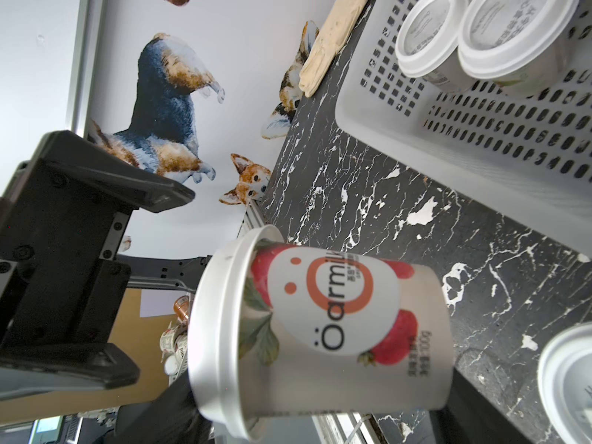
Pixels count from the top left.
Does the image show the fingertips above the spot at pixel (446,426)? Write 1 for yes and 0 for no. 1.
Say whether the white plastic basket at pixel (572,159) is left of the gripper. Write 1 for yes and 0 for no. 0
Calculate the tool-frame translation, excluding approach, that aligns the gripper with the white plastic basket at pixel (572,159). Shift 19.8cm right and 4.3cm up.
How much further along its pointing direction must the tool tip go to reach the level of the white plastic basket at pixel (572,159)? Estimated 13.7cm.
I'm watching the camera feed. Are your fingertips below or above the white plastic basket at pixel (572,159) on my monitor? In the picture, the fingertips are below the white plastic basket at pixel (572,159).
